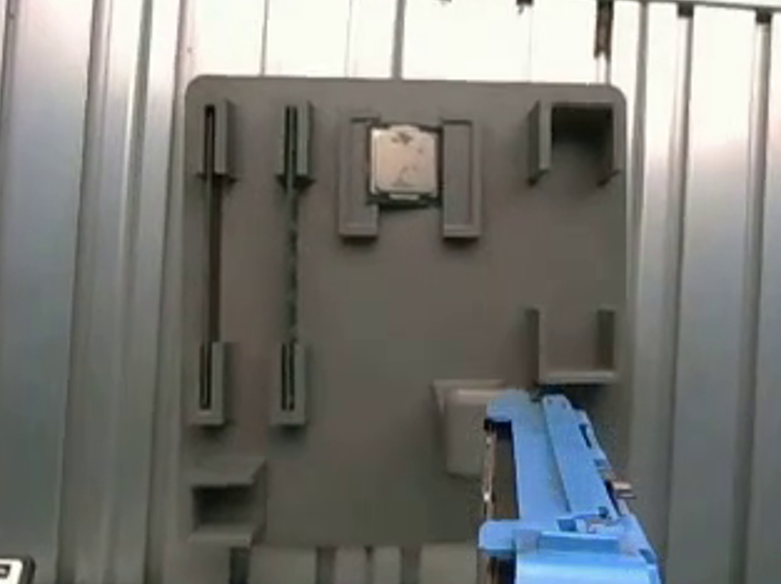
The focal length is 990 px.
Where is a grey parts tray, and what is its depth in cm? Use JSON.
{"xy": [410, 245], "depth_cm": 46.2}
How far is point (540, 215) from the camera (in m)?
0.468
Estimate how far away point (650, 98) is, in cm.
48.5
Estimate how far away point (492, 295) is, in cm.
46.5
